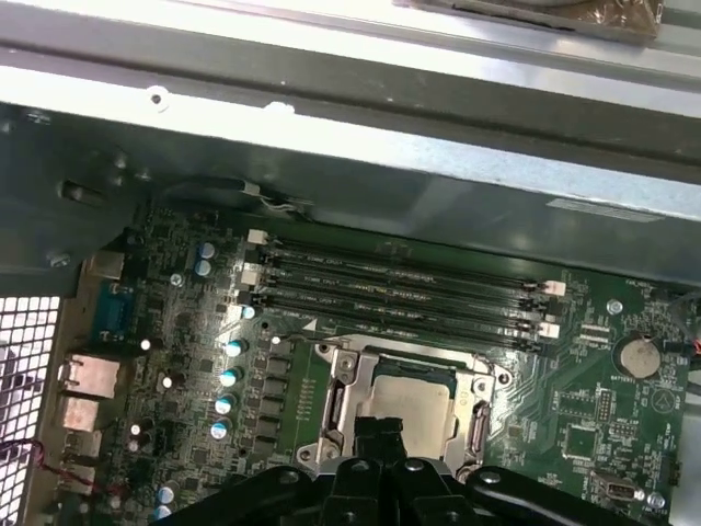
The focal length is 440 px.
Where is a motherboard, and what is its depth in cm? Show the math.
Position in the image: (254, 333)
Edges: (117, 365), (683, 397)
Span in pixels = sqrt((683 - 117)^2 + (397 - 365)^2) = 567 px
Actual span ≈ 28.3 cm
Distance from the camera = focal length * actual span / span in pixels = 440 * 28.3 / 567 = 22.0 cm
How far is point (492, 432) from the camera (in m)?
0.223
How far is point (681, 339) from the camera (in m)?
0.225
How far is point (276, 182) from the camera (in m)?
0.177
